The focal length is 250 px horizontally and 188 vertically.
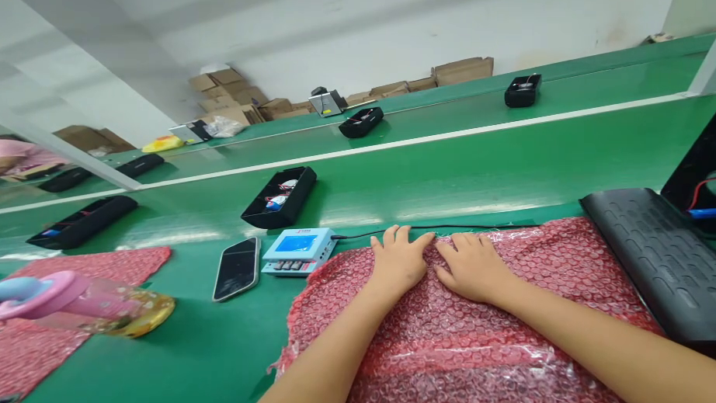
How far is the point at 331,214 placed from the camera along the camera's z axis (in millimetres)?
622

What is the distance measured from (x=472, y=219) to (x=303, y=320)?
12.71 inches

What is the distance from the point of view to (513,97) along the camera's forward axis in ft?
2.229

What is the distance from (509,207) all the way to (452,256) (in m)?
0.172

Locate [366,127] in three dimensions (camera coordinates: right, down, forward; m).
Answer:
(0.036, -0.386, 0.955)

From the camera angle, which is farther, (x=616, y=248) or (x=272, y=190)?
(x=272, y=190)

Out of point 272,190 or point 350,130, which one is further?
point 350,130

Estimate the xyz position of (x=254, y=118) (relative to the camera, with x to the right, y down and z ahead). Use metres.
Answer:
(-1.212, -1.353, 3.297)

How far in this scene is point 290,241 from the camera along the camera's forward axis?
19.99 inches

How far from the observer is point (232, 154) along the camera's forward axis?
6.038ft

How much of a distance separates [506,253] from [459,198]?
0.179 m

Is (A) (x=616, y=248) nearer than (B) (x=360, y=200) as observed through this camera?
Yes

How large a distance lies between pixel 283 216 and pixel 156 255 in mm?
358

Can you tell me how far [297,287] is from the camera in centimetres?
48.9

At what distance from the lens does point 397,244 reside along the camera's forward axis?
38.5 centimetres

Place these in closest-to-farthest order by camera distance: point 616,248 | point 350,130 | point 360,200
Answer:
1. point 616,248
2. point 360,200
3. point 350,130

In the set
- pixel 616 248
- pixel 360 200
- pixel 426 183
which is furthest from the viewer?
pixel 360 200

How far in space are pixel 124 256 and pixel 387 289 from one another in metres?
0.788

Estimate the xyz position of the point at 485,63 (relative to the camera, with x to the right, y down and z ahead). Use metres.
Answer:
(1.376, -2.023, 2.252)

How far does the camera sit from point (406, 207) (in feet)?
1.697

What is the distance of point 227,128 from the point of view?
1771 mm

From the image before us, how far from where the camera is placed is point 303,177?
2.329ft

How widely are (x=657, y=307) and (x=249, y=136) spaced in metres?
1.900
